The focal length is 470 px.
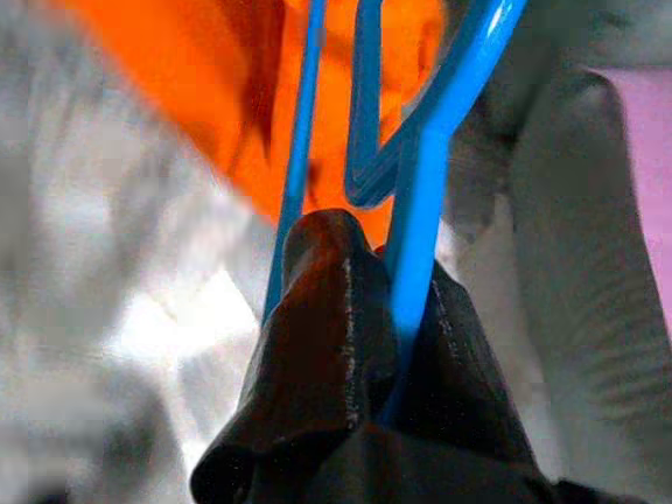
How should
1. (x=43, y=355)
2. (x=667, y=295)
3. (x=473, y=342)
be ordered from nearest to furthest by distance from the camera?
(x=473, y=342), (x=667, y=295), (x=43, y=355)

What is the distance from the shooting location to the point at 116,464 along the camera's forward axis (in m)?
0.745

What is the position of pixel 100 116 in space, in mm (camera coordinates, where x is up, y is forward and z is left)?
(299, 1017, 517)

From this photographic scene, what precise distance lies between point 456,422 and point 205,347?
2.741 ft

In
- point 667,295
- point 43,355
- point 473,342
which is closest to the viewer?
point 473,342

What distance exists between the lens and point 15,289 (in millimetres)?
890

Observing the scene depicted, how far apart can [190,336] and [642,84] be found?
30.89 inches

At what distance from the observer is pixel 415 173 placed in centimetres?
7.4

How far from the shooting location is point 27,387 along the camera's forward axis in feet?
2.645

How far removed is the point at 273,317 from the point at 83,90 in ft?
3.826

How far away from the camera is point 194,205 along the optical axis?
3.269 ft

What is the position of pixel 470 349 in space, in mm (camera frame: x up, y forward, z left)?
(-13, 65, -18)

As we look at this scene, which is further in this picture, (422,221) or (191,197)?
(191,197)

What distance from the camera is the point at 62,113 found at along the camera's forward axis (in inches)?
39.58

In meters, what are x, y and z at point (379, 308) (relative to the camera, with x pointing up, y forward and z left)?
(-0.008, 0.063, -0.006)

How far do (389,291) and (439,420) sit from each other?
19mm

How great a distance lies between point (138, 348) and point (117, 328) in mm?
60

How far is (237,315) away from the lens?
2.874 ft

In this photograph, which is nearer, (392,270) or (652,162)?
(392,270)

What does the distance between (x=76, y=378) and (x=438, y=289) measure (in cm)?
90.5

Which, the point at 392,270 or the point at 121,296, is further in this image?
the point at 121,296

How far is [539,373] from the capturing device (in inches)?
32.81

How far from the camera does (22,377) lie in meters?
0.814
